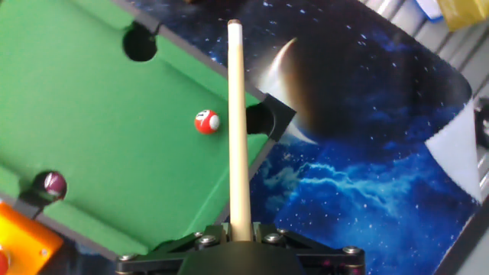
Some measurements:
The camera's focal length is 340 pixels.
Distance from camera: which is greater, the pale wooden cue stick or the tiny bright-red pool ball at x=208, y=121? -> The tiny bright-red pool ball
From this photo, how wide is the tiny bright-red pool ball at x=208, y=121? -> 2.4cm
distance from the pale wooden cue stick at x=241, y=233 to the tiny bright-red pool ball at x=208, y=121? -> 19.7cm
